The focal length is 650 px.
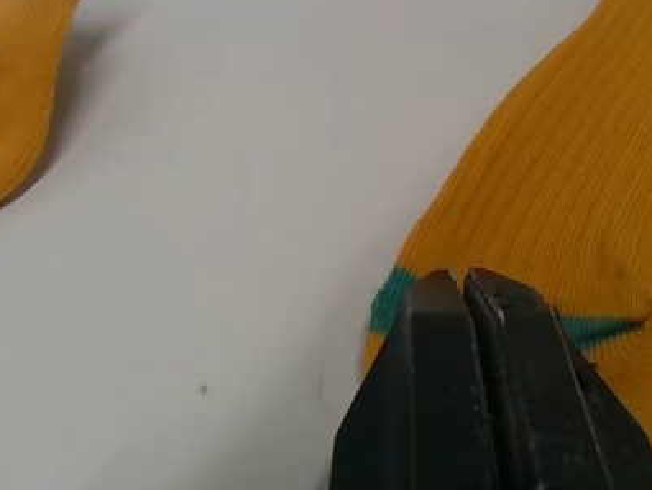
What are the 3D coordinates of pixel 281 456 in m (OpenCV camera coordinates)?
(-0.006, 0.029, 0.092)

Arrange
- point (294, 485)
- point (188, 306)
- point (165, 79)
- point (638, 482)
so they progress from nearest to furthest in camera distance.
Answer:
point (638, 482)
point (294, 485)
point (188, 306)
point (165, 79)

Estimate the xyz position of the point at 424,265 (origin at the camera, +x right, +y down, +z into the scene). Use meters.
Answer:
(0.016, 0.003, 0.106)

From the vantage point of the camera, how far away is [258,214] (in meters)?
0.12

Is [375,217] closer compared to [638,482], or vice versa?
[638,482]

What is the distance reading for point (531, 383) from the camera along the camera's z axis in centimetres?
6.4

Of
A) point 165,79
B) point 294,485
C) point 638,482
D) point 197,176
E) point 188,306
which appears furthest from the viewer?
point 165,79

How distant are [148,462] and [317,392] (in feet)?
0.08

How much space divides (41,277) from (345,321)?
0.174ft

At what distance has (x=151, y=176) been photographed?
0.431 ft

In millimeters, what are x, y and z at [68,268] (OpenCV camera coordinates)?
(-44, 4, 118)

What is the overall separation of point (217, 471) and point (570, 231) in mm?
67

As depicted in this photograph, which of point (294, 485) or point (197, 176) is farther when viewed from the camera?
point (197, 176)

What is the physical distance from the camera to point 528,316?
0.08 meters

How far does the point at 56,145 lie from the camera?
140 millimetres

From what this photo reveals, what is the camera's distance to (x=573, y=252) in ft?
0.34

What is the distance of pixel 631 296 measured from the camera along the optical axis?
0.10 meters

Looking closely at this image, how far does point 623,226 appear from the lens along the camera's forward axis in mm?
106

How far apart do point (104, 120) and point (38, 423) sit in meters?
0.07

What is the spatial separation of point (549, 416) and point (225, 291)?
63 mm

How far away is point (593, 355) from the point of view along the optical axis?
9.4 centimetres

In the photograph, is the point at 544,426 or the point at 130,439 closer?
the point at 544,426
